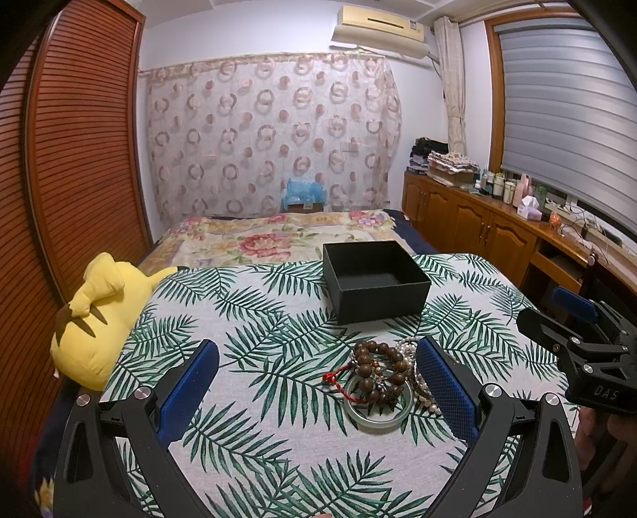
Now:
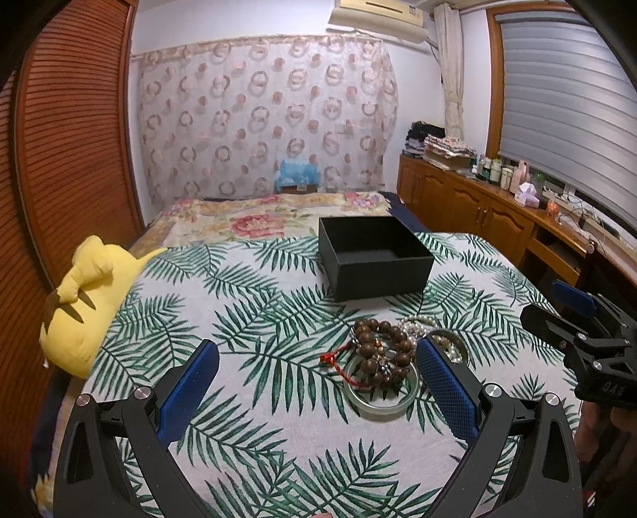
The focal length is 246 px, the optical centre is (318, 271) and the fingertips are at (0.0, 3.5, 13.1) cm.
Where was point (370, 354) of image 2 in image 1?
[367, 373]
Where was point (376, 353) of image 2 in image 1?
[373, 373]
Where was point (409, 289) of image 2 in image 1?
[407, 311]
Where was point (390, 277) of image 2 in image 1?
[389, 301]
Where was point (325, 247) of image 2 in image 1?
[328, 272]
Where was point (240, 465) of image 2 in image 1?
[248, 471]
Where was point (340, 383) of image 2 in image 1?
[341, 400]
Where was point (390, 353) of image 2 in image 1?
[387, 372]
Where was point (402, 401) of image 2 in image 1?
[397, 416]
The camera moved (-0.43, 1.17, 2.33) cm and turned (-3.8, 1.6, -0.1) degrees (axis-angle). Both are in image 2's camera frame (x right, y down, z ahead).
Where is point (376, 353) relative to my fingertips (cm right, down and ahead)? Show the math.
In image 1: (373, 373)
Lens distortion: too large to triangulate
Depth ≈ 21.0 cm
Right of the camera ≈ 5.3 cm
Down from the camera ≈ 7.5 cm
Offset = (right, down, depth) - fingertips = (5.3, 7.5, 21.0) - (0.0, 3.5, 13.1) = (5.3, 4.0, 7.9) cm
Between the fingers? no
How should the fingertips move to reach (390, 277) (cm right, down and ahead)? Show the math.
In image 1: (389, 301)
Lens distortion: small
Corrected for the turn = (389, 301) rotated by (3.8, -1.6, 0.1) degrees = (381, 285)
Disparity in x = 381 - 390 = -9 px, too small to triangulate
Depth ≈ 28.6 cm
Right of the camera ≈ 8.6 cm
Down from the camera ≈ 0.7 cm
Offset = (right, down, depth) - fingertips = (8.6, 0.7, 28.6) - (0.0, 3.5, 13.1) = (8.6, -2.8, 15.5) cm
Between the fingers? no
